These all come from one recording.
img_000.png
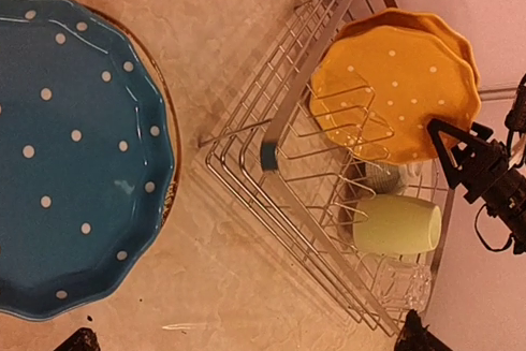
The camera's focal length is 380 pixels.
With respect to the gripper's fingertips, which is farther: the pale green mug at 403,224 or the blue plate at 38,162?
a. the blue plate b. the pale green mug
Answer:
b. the pale green mug
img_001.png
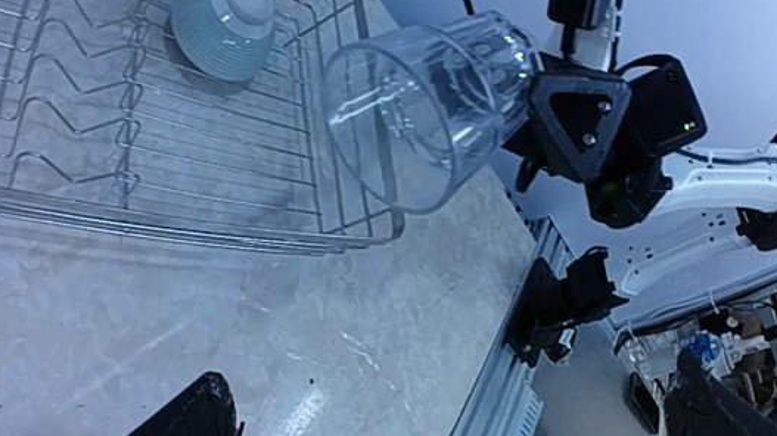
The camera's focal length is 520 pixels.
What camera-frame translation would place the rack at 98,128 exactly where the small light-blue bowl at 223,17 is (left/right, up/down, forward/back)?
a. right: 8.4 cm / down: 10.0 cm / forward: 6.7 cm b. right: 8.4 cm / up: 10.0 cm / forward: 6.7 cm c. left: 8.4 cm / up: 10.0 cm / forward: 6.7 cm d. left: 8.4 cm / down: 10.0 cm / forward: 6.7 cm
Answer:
b. right: 8.4 cm / up: 10.0 cm / forward: 6.7 cm
